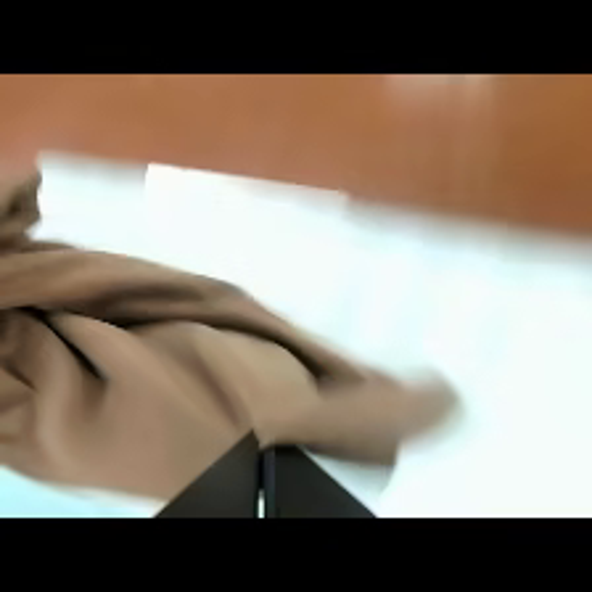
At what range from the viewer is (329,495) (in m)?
0.142
